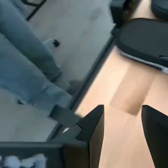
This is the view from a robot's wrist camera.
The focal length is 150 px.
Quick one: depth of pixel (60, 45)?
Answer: It's 1.59 m away.
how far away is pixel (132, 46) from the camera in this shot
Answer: 0.25 m from the camera.
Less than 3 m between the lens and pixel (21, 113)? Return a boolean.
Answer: True
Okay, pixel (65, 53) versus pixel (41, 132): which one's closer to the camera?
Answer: It looks like pixel (41, 132) is nearer.
